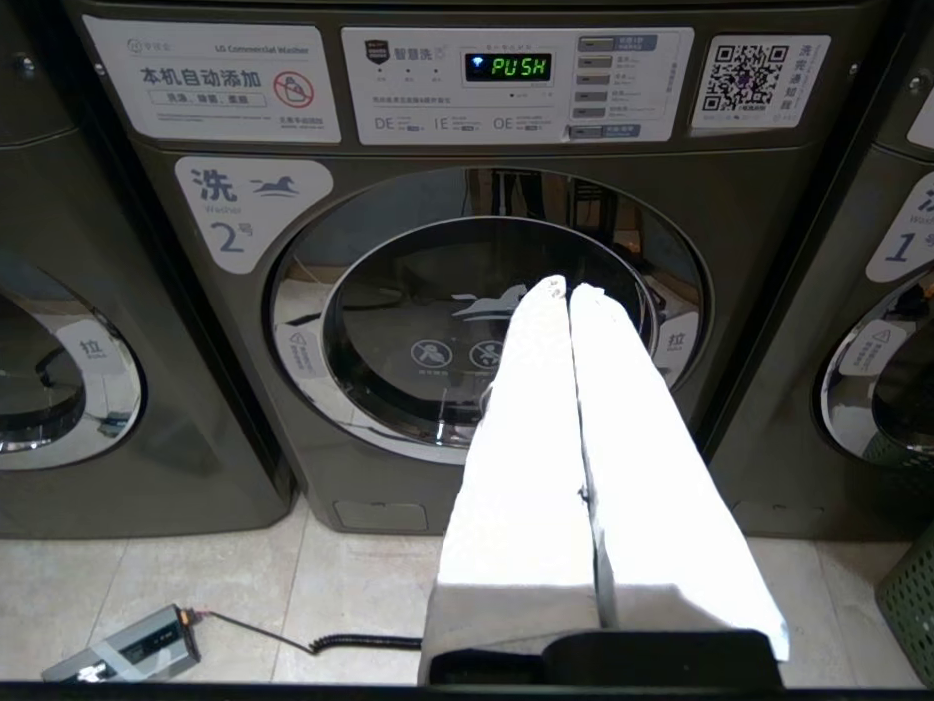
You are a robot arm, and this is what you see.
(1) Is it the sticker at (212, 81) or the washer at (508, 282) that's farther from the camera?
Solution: The washer
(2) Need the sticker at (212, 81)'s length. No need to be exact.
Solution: ~182 mm
